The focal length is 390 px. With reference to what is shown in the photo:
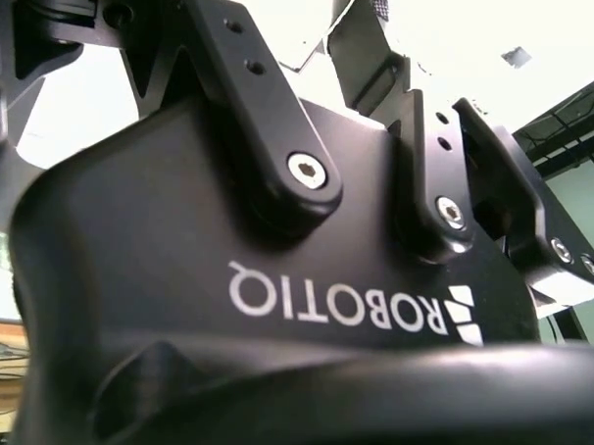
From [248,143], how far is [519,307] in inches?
2.96

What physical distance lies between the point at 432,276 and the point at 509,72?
0.395 ft

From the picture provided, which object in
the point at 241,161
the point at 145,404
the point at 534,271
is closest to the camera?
the point at 145,404

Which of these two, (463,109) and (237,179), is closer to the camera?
(237,179)

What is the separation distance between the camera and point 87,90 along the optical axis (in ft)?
0.533

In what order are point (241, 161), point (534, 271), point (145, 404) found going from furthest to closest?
point (534, 271) → point (241, 161) → point (145, 404)

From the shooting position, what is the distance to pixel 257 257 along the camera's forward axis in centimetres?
6.7

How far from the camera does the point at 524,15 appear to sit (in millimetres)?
144

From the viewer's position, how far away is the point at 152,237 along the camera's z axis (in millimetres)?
60

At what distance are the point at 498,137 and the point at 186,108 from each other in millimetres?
103

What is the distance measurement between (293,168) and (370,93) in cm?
8.4

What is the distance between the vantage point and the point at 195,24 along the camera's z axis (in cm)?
8.5

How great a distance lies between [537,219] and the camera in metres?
0.114

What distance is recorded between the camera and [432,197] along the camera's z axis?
8.7cm

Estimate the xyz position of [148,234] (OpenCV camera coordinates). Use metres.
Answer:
(-0.023, 0.002, 0.060)

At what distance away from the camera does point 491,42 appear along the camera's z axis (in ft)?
0.499

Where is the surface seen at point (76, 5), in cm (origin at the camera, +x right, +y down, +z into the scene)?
(-6.5, -6.4, 11.0)

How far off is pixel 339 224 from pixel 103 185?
0.144 ft

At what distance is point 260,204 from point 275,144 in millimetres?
12

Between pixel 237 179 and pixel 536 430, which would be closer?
pixel 536 430

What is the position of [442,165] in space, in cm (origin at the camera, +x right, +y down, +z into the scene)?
(3.6, -1.4, 9.6)

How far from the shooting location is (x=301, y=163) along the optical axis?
7.2cm

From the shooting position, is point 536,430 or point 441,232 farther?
point 441,232
